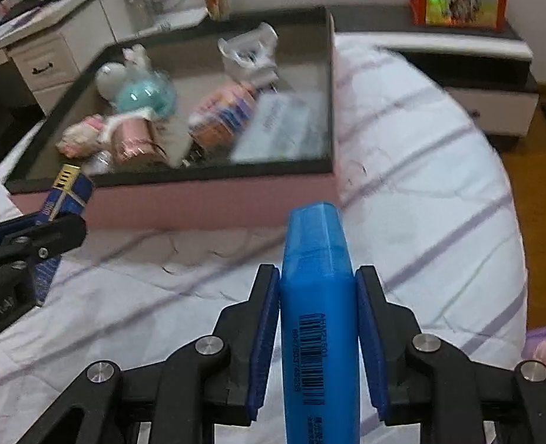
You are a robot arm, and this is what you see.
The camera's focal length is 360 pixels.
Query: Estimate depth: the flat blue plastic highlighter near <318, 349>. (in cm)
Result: 10.2 cm or so.
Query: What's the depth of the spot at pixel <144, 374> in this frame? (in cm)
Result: 7.8 cm.
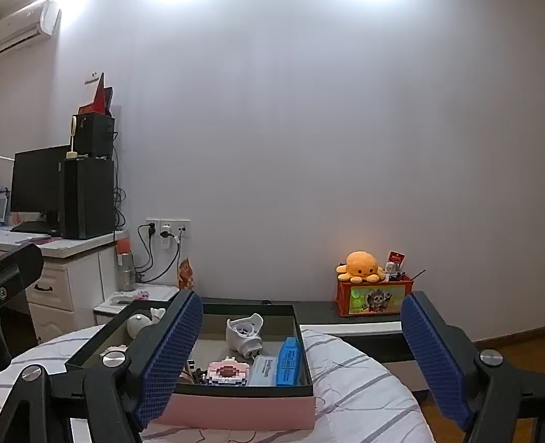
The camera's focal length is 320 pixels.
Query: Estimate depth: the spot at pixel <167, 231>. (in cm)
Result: 155.6 cm or so.
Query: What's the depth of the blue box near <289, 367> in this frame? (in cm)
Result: 33.3 cm.
